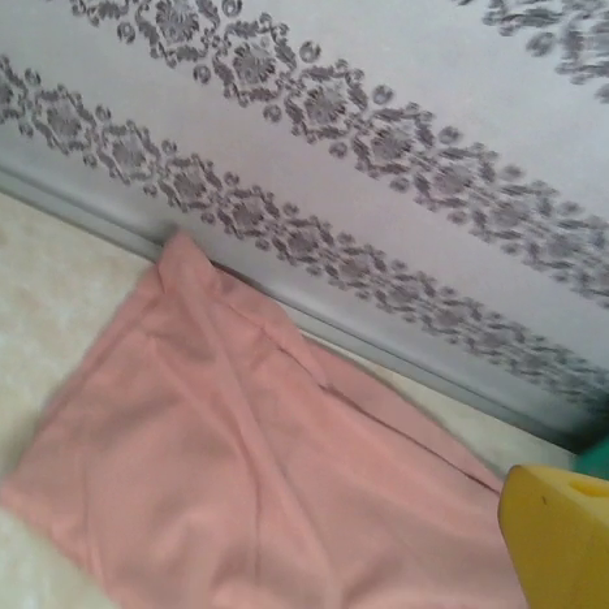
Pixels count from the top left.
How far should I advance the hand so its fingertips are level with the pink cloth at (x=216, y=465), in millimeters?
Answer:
250 millimeters
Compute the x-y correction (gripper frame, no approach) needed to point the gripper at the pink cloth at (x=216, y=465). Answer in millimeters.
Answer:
23 millimeters to the left and 235 millimeters down
